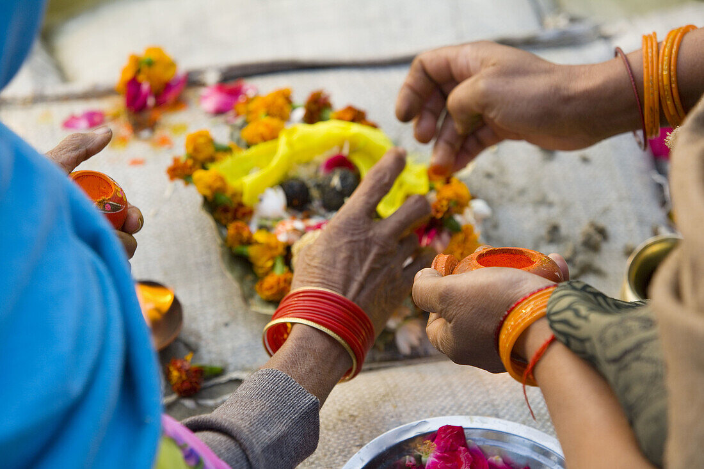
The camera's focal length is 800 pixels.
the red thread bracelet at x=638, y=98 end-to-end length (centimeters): 8.1
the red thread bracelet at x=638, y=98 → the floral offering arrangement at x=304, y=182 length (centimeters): 29.1
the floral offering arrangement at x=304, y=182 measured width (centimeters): 28.0
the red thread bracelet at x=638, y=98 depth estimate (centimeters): 58.8
